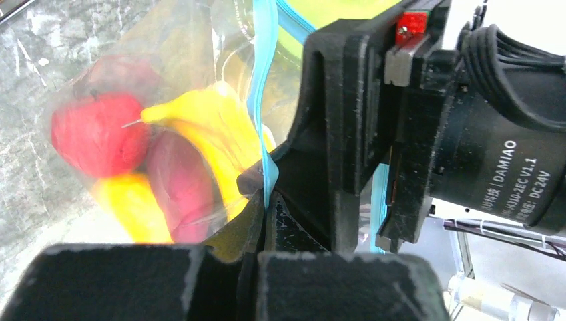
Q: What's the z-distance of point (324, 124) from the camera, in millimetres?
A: The camera is 95 mm from point (324, 124).
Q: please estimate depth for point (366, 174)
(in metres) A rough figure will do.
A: It's 0.09 m away.
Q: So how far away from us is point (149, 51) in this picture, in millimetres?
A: That's 314 mm.
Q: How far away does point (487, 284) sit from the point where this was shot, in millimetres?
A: That's 693 mm.
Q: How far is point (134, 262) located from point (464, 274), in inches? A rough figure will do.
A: Best guess: 38 in.
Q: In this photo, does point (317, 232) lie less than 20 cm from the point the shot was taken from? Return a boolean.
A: true
